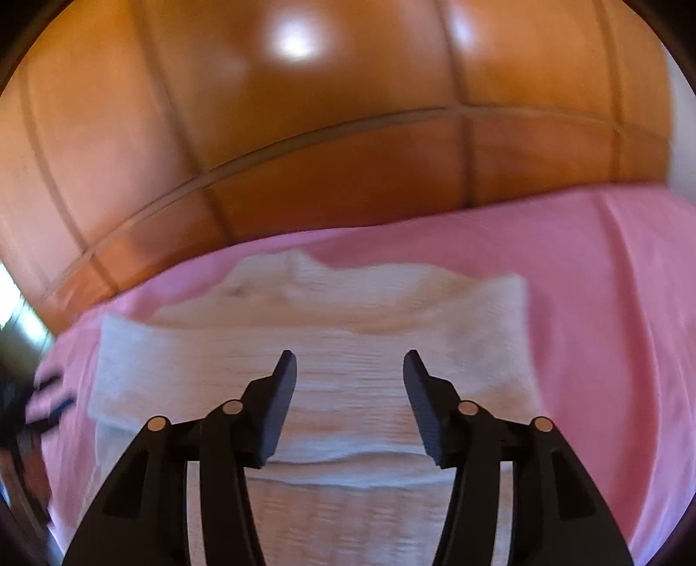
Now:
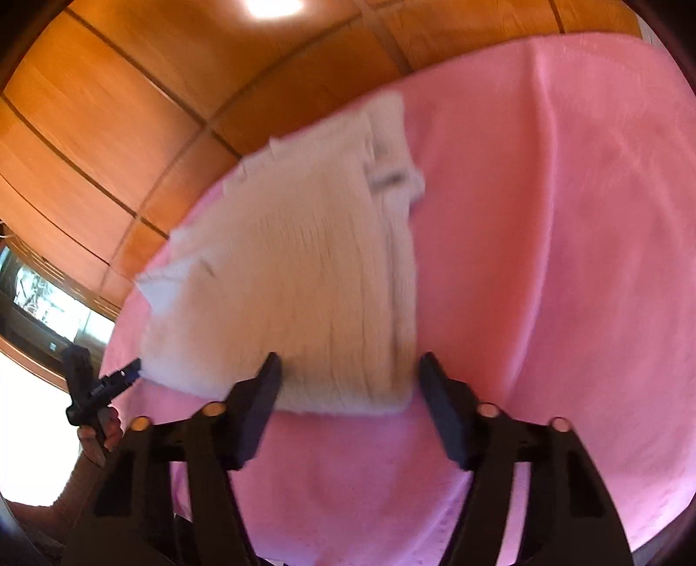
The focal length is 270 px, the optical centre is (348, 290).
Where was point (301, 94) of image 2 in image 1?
[341, 186]
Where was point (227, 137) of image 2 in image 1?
[222, 205]
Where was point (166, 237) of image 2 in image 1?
[114, 288]
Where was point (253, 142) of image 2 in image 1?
[254, 224]
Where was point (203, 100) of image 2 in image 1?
[210, 140]
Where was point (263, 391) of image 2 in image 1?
on the gripper
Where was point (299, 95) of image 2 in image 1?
[339, 187]
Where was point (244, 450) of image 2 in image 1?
on the gripper
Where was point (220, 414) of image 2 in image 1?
on the gripper
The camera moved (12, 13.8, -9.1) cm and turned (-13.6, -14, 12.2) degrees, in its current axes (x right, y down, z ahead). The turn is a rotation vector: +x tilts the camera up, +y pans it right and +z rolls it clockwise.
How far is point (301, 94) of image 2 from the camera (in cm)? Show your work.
Same point in image 1: (341, 186)
Lens distortion: too large to triangulate
Depth ≈ 39.8 cm
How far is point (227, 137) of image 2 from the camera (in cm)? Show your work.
Same point in image 1: (222, 205)
Lens distortion: too large to triangulate
Depth ≈ 45.8 cm
